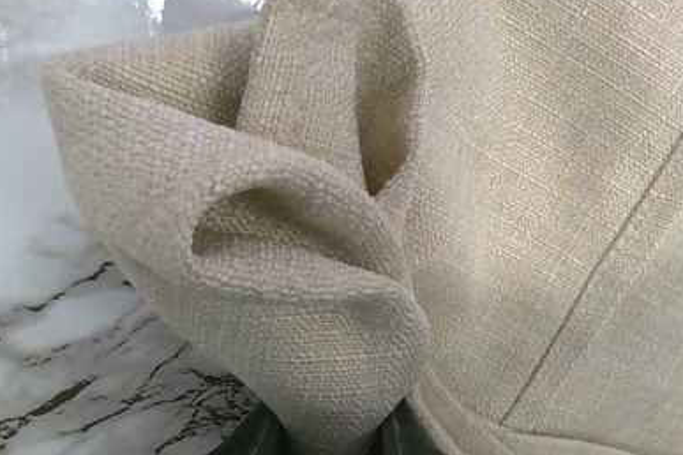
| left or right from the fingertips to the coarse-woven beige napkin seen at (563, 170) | Right. |
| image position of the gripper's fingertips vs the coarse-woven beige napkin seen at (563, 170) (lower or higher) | Lower. |
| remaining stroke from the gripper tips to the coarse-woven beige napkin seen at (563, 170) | 5.2 cm. |
